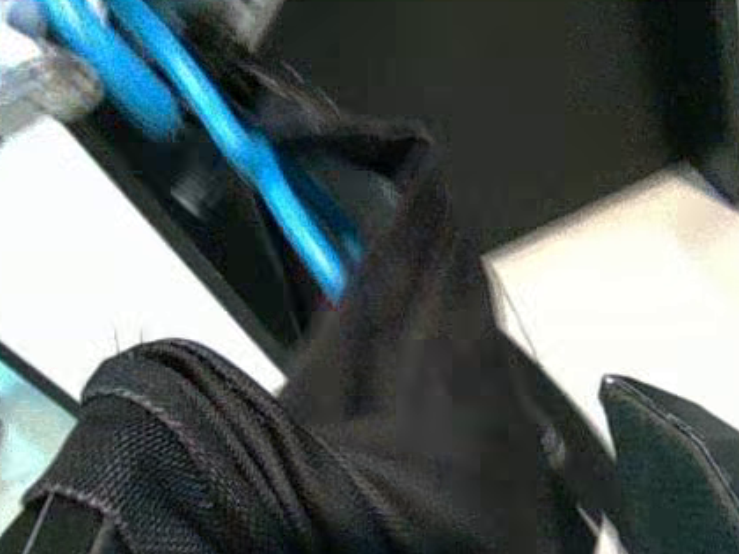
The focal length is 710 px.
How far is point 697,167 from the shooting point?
1197 mm

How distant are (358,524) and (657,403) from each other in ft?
0.14

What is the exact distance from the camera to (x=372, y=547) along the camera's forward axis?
94 mm

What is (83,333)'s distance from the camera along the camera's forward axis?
3.519 ft

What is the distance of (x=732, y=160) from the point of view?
3.574ft

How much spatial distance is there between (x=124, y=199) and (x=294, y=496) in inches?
36.24

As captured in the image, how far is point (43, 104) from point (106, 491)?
1.117 ft

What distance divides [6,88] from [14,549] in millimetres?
343

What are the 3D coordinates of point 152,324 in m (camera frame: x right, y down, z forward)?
(-0.336, 0.073, 1.085)

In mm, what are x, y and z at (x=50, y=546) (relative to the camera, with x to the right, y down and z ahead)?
(-33, 28, 72)

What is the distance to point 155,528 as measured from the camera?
3.14 inches

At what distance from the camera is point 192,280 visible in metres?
1.05

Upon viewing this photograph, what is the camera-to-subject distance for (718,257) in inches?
42.25

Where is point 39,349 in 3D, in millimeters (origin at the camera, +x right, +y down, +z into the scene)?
(-509, 111, 1072)

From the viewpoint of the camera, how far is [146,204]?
0.93 meters

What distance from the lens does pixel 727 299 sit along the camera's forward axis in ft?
3.35
